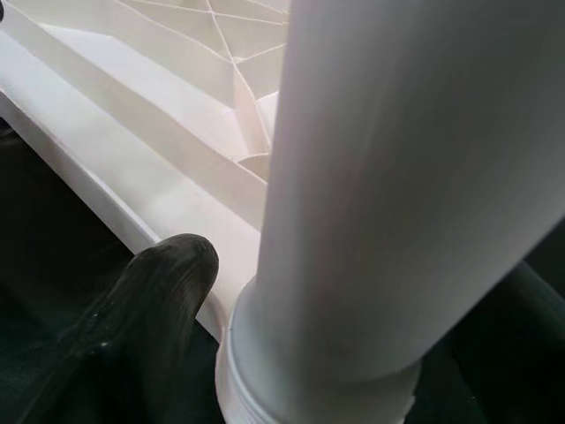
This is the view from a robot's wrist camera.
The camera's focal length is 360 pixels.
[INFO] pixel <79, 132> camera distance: 19 centimeters
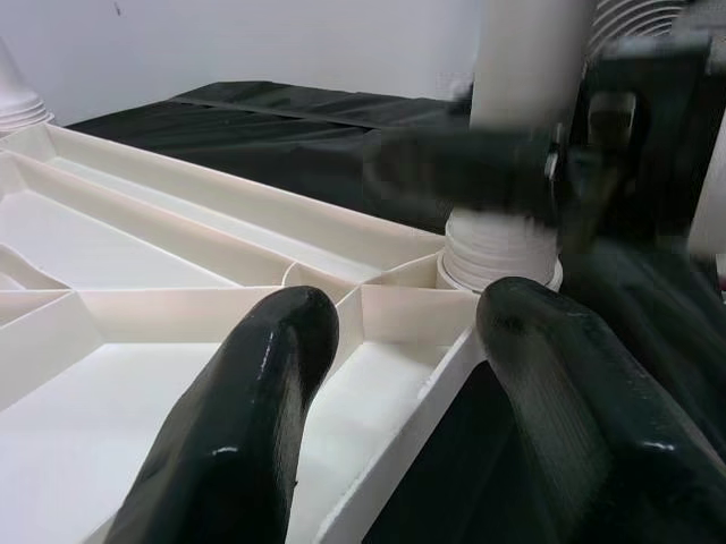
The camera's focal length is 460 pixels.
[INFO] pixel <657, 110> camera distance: 12 centimeters
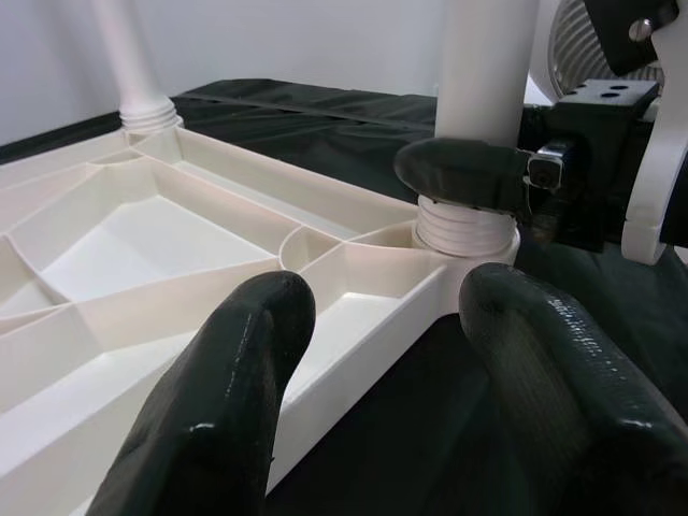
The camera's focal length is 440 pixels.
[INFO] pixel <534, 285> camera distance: 8 centimeters
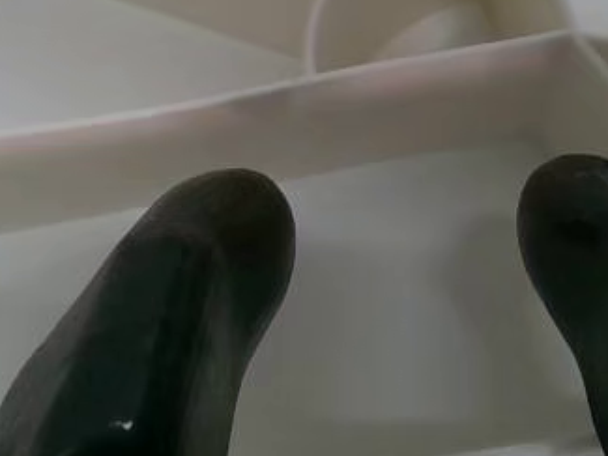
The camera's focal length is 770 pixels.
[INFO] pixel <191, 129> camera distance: 11 centimeters
